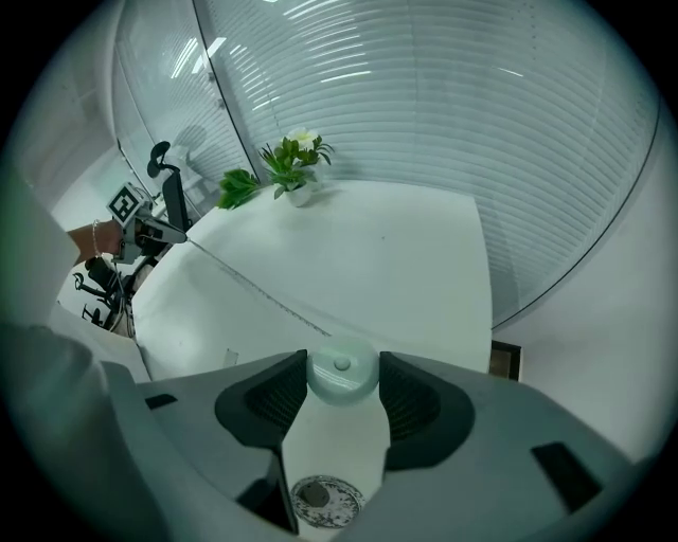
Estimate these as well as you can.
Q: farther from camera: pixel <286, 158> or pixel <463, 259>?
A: pixel <286, 158>
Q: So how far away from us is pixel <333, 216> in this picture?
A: 29.3 cm
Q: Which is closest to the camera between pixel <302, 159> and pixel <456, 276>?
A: pixel <456, 276>
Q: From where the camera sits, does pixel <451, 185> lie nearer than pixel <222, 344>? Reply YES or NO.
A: NO
